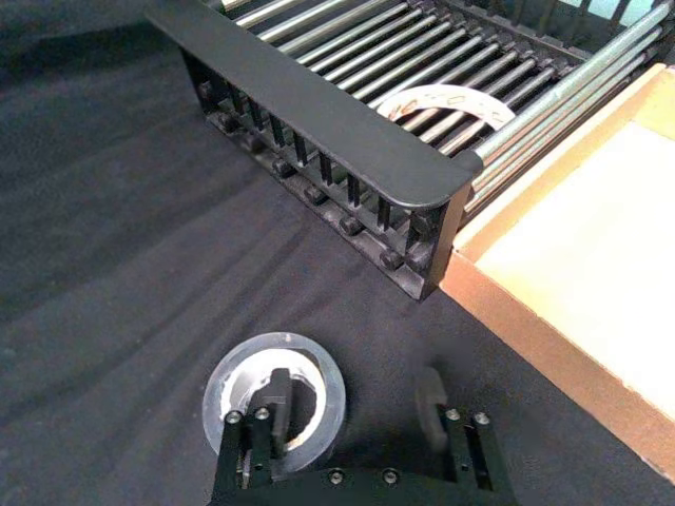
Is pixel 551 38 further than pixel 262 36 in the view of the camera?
Yes

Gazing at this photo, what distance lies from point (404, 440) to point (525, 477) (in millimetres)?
51

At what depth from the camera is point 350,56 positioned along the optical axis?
332 millimetres

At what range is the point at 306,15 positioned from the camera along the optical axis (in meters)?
0.301

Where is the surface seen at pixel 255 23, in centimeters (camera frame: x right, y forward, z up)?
(-5.7, 27.7, 15.8)

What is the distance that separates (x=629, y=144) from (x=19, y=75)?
1.586 feet

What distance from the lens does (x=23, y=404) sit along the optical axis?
7.79 inches

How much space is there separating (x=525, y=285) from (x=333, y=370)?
11.3cm

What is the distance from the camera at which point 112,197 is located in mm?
271

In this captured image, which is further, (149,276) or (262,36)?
(262,36)

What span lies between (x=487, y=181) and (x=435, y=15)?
23.7 cm

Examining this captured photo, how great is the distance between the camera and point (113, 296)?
0.229 meters

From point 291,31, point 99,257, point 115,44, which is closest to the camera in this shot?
point 99,257

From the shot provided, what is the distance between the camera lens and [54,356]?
0.691 ft

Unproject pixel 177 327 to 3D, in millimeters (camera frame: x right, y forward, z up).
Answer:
(-85, 216, -36)

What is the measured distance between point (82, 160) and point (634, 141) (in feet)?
1.236

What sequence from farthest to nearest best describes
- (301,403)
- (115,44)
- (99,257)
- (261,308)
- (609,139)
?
1. (115,44)
2. (609,139)
3. (99,257)
4. (261,308)
5. (301,403)

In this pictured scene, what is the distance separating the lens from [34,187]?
280 mm

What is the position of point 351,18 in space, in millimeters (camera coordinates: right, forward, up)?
(9, 332, 194)

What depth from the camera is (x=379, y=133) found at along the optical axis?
163 millimetres

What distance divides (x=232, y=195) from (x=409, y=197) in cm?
15.5

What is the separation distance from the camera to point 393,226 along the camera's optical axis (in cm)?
23.5

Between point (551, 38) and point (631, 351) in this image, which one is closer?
point (631, 351)
